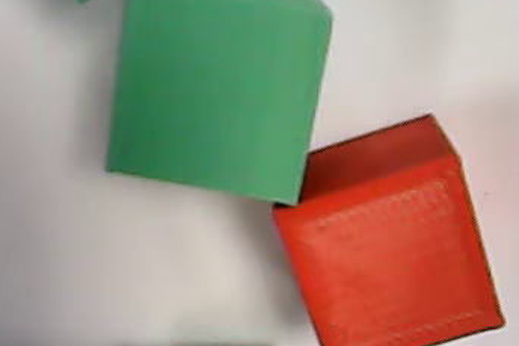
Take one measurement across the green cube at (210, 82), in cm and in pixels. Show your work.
Physical size ~ 2.1 cm
Edge pixels: (119, 66), (316, 102)
Size in the image = sqrt((316 - 119)**2 + (102 - 66)**2) = 200 px
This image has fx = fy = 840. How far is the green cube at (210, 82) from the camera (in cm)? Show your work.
Distance = focal length * physical size / size in the image = 840 * 2.1 / 200 = 8.8 cm
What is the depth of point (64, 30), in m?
0.10
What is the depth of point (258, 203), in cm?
10.7
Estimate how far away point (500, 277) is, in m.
0.11
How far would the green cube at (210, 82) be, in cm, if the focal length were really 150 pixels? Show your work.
Distance = focal length * physical size / size in the image = 150 * 2.1 / 200 = 1.6 cm
